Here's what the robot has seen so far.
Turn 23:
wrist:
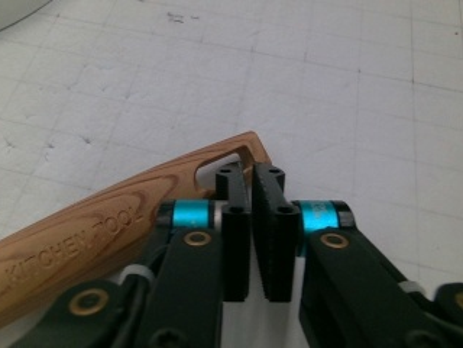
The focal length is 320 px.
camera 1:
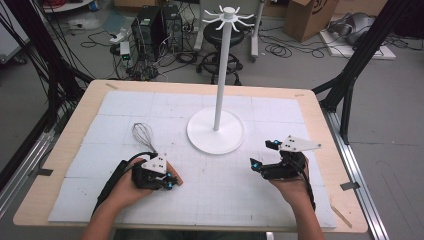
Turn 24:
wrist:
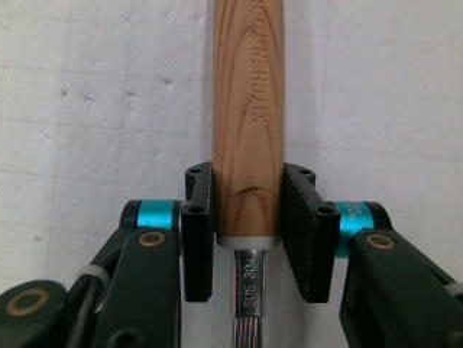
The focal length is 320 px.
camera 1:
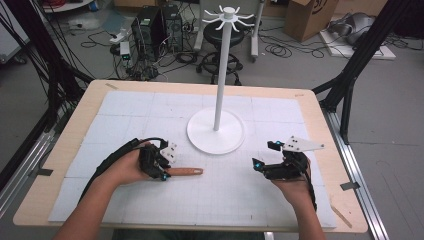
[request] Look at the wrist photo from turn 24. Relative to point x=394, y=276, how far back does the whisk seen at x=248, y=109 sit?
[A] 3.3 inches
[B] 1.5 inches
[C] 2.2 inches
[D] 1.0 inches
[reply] [D]
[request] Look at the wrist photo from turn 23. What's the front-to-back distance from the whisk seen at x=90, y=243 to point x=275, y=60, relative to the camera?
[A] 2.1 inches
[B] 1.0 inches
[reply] [A]
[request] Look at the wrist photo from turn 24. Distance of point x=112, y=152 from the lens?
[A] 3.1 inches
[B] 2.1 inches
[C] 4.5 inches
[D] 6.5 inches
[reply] [C]
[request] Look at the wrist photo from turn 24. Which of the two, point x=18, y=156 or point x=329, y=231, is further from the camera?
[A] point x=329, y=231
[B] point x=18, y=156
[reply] [B]
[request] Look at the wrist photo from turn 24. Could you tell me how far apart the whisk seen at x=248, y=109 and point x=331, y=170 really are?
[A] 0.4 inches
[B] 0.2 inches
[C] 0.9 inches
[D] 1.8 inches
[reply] [D]
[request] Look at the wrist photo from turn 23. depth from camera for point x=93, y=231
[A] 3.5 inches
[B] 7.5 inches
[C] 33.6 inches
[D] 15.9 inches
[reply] [A]
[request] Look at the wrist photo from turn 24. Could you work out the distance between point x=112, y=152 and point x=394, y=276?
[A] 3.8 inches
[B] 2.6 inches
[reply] [A]
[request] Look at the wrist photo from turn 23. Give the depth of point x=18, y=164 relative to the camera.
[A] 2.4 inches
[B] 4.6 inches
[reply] [B]
